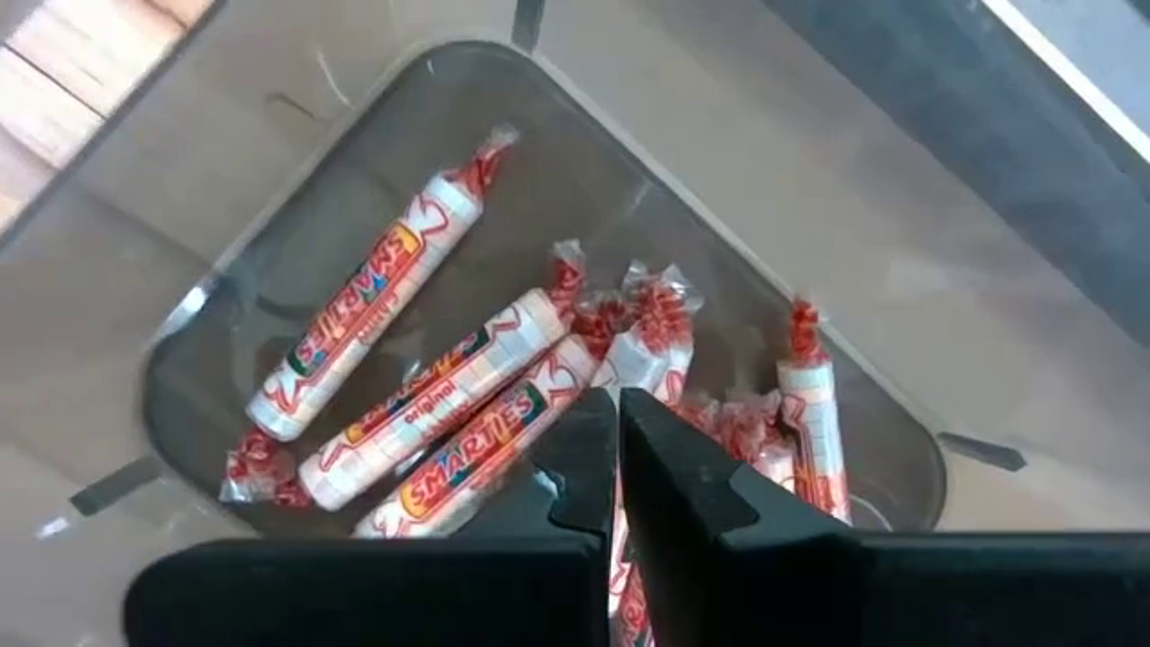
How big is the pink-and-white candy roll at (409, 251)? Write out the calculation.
Physical size ≈ 8.2 cm
Edges: (264, 429), (510, 128)
Apparent size = √((510 − 264)² + (429 − 128)²) = 389 px
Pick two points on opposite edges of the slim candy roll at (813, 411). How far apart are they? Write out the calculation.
Physical size ≈ 1.2 cm
Edges: (782, 416), (836, 409)
Apparent size = √((836 − 782)² + (416 − 409)²) = 54 px
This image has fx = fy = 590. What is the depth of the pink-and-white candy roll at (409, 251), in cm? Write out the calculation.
Depth = focal length × physical size / apparent size = 590 × 8.2 / 389 = 12.4 cm
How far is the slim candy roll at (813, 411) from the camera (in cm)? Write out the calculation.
Depth = focal length × physical size / apparent size = 590 × 1.2 / 54 = 13.1 cm
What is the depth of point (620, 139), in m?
0.137
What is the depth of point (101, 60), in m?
0.122
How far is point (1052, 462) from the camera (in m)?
0.158
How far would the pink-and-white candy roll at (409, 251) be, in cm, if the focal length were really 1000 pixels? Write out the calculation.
Depth = focal length × physical size / apparent size = 1000 × 8.2 / 389 = 21.1 cm
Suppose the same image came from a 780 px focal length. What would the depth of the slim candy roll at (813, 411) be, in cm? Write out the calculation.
Depth = focal length × physical size / apparent size = 780 × 1.2 / 54 = 17.3 cm
